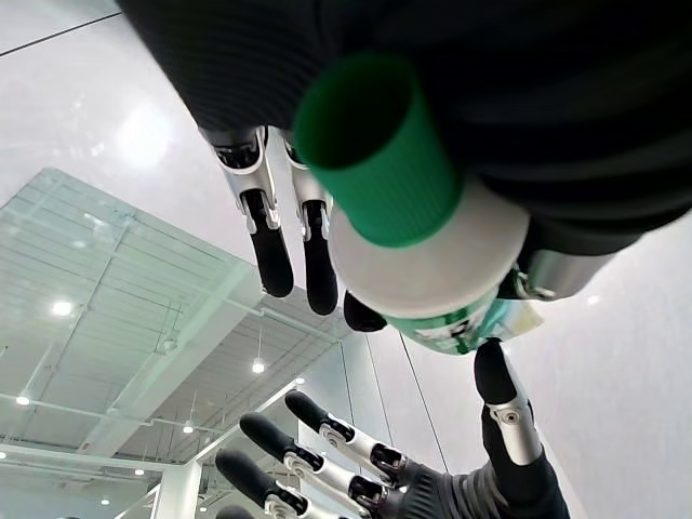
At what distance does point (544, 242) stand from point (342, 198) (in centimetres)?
4.3

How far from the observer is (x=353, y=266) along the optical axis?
0.227 ft

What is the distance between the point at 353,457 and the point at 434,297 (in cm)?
19.3

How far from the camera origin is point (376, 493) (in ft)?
0.628

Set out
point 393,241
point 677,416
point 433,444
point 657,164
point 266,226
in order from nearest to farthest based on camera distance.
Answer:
point 657,164 → point 393,241 → point 266,226 → point 677,416 → point 433,444

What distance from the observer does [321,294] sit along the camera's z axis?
164 millimetres

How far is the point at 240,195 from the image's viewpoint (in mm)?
133

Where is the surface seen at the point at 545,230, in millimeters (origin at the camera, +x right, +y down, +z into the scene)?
(37, -9, 66)

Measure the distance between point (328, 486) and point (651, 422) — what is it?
1011 mm

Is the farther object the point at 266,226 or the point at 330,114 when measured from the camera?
the point at 266,226

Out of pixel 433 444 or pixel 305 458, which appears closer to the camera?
pixel 305 458

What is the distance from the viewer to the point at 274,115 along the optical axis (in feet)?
0.225

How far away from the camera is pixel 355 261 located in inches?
2.71

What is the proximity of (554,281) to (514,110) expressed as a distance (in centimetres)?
5.0

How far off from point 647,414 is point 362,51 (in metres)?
1.139

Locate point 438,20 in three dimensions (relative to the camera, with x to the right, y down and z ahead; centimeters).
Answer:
(1.0, -3.1, 4.1)

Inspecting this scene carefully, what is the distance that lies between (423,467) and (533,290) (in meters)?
0.163

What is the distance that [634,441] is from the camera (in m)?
0.840

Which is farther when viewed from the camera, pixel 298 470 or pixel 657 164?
pixel 298 470

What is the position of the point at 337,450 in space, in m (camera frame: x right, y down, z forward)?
(-0.010, 0.116, 0.228)

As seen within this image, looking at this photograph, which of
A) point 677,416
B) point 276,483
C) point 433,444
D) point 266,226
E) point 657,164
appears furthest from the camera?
point 433,444

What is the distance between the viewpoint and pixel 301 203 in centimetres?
15.9

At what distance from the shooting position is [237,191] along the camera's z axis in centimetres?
13.2
